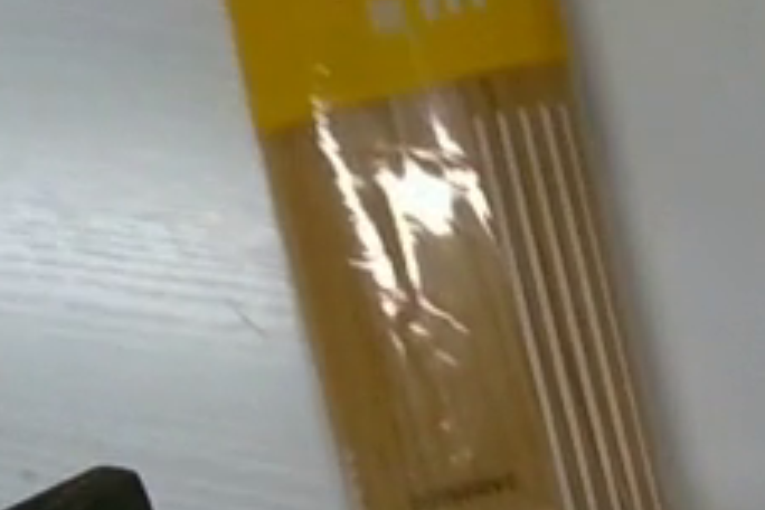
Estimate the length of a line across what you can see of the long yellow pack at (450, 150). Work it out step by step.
Actual size ≈ 7.9 cm
Edge pixels: (275, 193), (578, 120)
Size in the image = √((578 - 275)² + (193 - 120)²) = 312 px
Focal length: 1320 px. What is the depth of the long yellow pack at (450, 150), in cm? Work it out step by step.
Distance = focal length × actual size / size in the image = 1320 × 7.9 / 312 = 33.4 cm
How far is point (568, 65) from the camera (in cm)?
33.6
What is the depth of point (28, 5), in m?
0.352
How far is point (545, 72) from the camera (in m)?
0.330
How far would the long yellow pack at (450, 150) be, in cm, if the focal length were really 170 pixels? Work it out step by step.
Distance = focal length × actual size / size in the image = 170 × 7.9 / 312 = 4.3 cm
